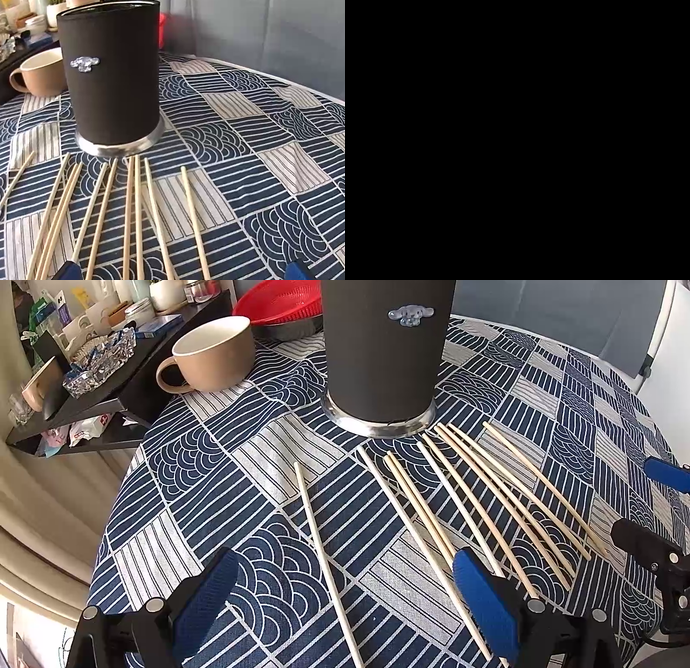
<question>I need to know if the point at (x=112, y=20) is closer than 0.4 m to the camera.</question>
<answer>Yes.</answer>
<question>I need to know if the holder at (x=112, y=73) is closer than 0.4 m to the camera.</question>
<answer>Yes.</answer>
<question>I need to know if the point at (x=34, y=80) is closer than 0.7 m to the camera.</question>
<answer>Yes.</answer>
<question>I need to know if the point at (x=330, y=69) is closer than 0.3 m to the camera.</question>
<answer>No.</answer>
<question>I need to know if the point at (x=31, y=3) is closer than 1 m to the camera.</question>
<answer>Yes.</answer>
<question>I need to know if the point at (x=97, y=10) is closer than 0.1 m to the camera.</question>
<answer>No.</answer>
